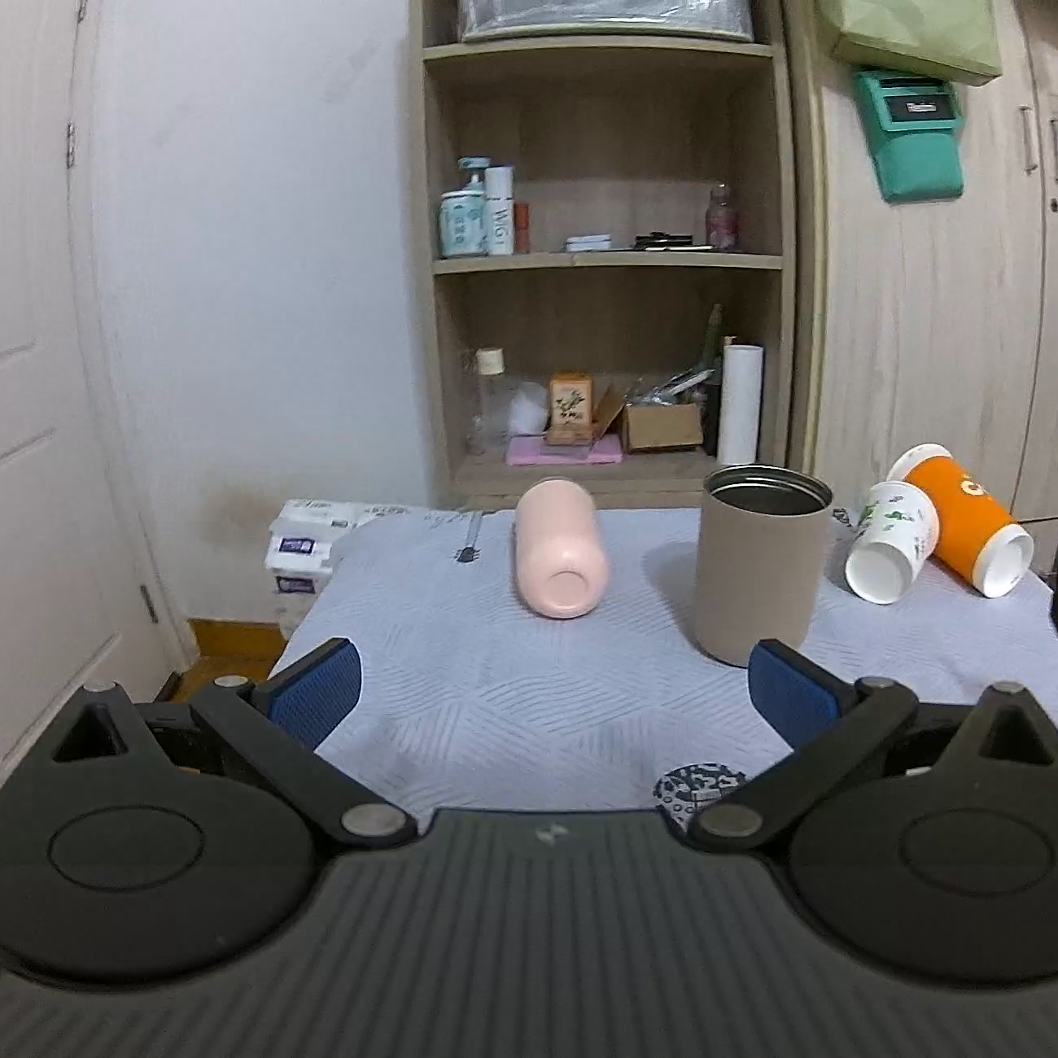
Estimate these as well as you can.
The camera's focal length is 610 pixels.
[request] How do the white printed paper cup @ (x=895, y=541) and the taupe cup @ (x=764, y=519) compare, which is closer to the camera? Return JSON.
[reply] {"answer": "taupe cup"}
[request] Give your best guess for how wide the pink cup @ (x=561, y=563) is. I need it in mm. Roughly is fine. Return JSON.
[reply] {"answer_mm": 57}
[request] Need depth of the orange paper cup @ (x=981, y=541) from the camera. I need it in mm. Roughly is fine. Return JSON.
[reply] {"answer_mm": 378}
